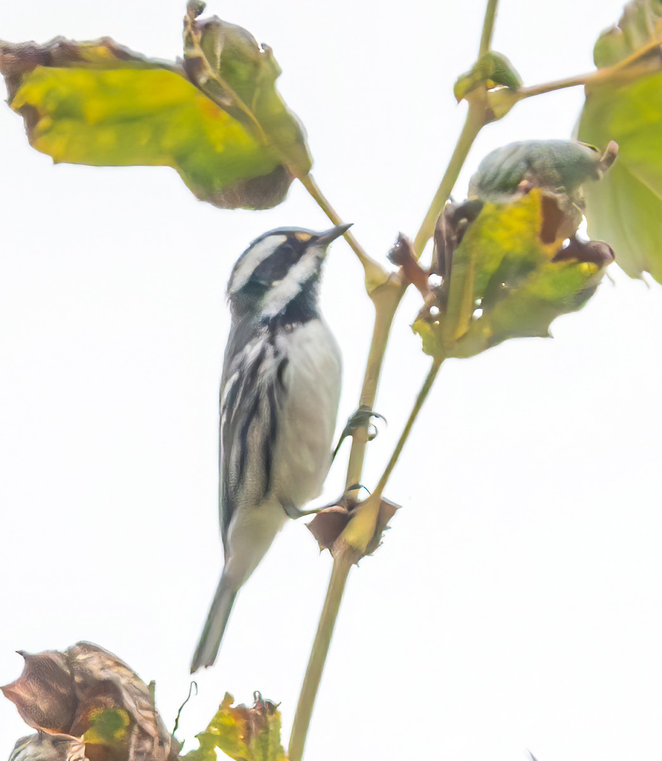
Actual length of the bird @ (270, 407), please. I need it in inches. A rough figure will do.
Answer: 4 in
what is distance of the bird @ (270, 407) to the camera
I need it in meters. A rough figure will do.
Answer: 0.37 m
